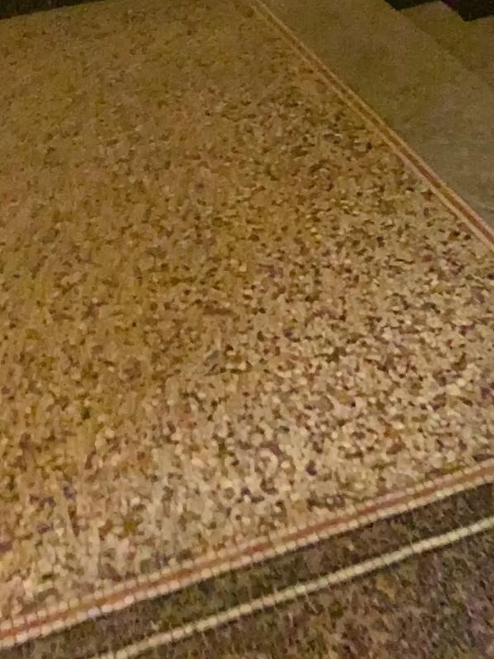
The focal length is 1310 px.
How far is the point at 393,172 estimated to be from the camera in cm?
276

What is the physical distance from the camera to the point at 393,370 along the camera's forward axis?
222 cm

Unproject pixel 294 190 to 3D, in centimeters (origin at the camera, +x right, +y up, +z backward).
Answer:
(10, 29, -273)

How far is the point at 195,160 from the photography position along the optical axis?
2.87 m

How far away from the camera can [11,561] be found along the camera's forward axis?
1.96 m

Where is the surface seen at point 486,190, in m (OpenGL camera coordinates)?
(0.49, 0.28, -2.65)

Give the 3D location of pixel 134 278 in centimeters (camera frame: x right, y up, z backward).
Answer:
(-21, 10, -253)

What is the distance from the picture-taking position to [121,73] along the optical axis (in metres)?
3.24

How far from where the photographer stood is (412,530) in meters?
1.92

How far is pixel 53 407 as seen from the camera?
2.24 metres

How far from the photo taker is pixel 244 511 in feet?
6.53

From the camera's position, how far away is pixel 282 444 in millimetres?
2102
